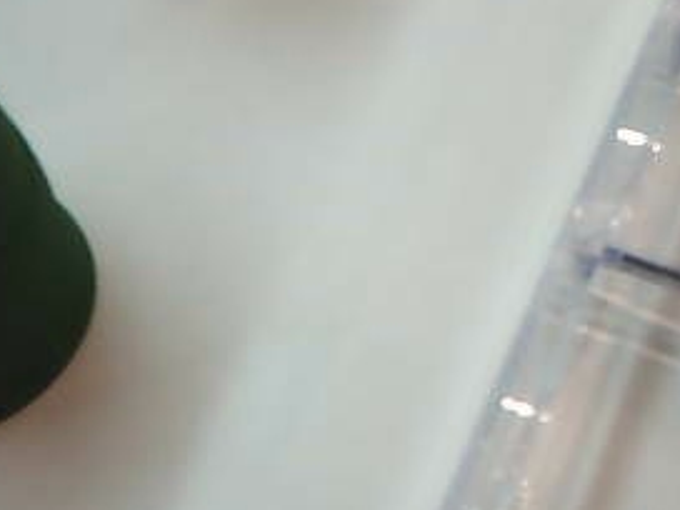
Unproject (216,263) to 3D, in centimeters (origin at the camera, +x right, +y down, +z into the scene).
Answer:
(-1.7, 0.1, 15.9)

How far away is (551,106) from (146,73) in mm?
61

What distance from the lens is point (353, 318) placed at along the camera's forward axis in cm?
15.2

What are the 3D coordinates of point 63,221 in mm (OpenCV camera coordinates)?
(-36, -4, 151)

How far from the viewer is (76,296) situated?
151 mm

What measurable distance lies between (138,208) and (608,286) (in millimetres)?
67

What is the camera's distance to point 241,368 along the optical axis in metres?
0.15

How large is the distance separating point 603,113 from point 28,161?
0.260ft

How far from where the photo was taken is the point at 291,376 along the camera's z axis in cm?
15.0

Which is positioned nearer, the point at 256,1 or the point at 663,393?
the point at 663,393

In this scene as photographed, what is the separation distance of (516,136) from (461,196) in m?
0.01

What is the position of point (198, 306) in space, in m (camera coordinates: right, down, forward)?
(-0.019, 0.007, 0.156)

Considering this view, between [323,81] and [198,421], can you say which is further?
[323,81]

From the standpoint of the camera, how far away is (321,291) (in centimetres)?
15.5

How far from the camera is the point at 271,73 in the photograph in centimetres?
17.2

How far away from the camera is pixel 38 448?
15.0 cm

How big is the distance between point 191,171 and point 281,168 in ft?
0.04

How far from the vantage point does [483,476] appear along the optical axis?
140mm

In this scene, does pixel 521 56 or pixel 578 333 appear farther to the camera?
pixel 521 56

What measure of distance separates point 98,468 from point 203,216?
0.123ft

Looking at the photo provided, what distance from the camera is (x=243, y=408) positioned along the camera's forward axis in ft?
0.49
